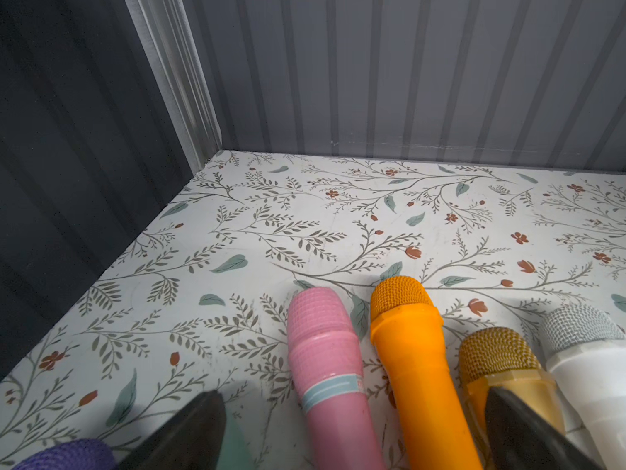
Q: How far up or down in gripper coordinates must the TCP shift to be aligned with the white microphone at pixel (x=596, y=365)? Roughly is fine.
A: Down 4 centimeters
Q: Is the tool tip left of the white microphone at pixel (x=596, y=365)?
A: Yes
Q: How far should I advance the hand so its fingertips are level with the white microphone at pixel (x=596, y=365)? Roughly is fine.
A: Approximately 5 centimeters
